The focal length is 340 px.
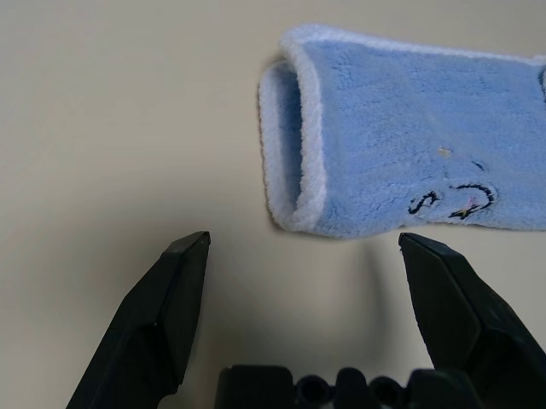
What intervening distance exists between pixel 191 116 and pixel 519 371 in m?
0.14

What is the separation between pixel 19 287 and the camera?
105 millimetres

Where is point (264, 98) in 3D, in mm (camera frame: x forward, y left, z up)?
(153, 4, 50)

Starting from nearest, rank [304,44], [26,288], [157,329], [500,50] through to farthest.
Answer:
[157,329] < [26,288] < [304,44] < [500,50]

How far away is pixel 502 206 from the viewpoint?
0.15 m

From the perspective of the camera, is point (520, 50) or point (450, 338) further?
point (520, 50)

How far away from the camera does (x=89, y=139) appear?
131mm

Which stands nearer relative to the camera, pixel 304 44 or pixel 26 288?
pixel 26 288

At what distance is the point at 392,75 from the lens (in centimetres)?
16.8

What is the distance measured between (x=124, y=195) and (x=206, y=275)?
0.04 m

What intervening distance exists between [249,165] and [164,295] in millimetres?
75

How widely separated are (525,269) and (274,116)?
0.14m

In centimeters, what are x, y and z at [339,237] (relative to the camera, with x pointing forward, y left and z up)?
(13.3, -2.6, -1.2)

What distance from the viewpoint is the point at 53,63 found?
0.467 ft

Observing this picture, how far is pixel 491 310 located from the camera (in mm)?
73

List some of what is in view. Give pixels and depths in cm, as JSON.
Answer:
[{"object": "dark embroidered motif", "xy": [452, 197], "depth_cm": 14.0}]

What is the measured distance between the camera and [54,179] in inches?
4.76

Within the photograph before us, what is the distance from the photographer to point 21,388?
3.76 inches
